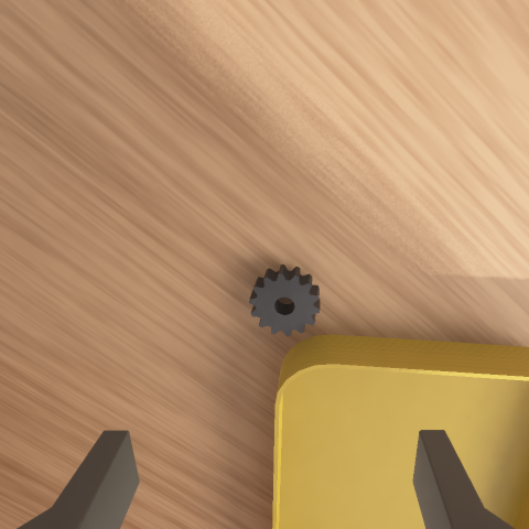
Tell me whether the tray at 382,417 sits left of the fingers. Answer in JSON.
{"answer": false}
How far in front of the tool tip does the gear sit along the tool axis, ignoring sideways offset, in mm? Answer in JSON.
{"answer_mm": 95}
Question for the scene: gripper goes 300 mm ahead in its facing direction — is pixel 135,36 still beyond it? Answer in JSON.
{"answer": false}
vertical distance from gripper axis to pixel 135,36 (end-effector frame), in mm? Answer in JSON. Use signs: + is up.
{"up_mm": 131}
